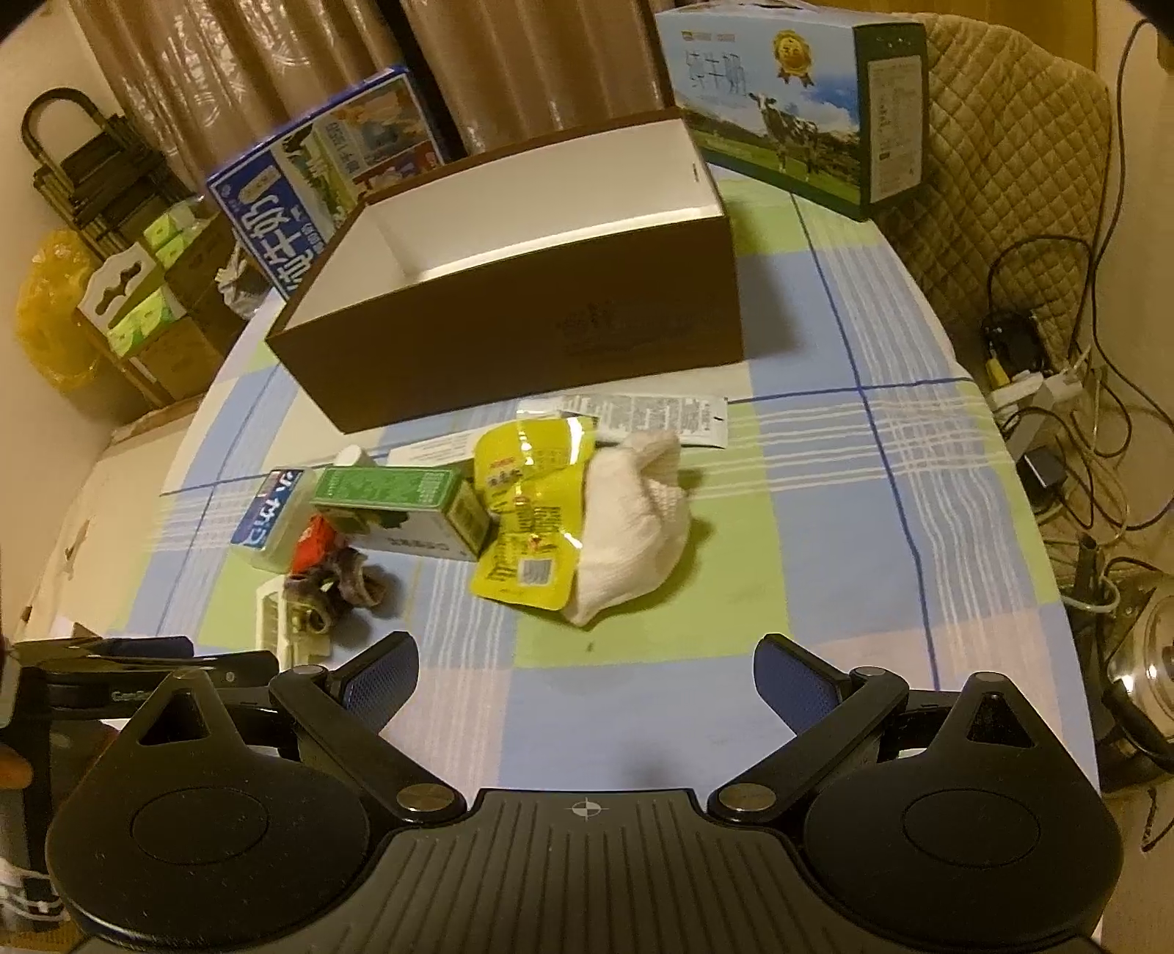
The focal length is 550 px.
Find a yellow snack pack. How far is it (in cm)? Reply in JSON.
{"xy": [527, 465], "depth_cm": 31.2}
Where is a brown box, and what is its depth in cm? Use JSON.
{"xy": [569, 260], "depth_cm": 30.5}
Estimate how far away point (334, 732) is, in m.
0.07
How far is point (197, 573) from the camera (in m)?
0.41
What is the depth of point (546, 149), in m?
0.45
